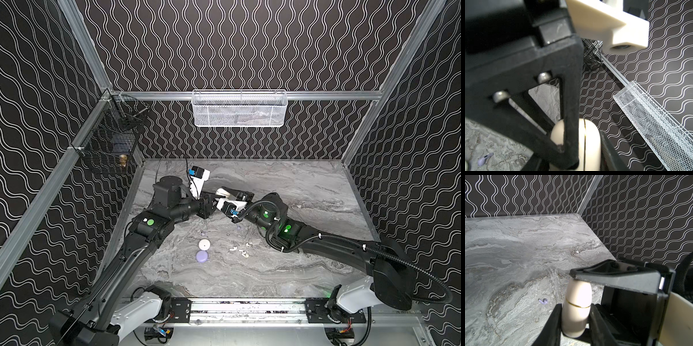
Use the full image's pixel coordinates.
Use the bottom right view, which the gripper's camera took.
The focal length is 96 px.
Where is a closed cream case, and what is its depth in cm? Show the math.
Position in the image: (578, 291)
Opposite edges: (562, 305), (589, 311)
Span in the image = √((589 - 562)² + (311 - 305)²) = 28 px
Actual span ≈ 2.2 cm
Depth = focal length · actual span / span in the image = 96 · 2.2 / 28 = 7.5 cm
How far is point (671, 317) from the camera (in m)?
0.09
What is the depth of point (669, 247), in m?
0.55
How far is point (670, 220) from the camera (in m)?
0.51
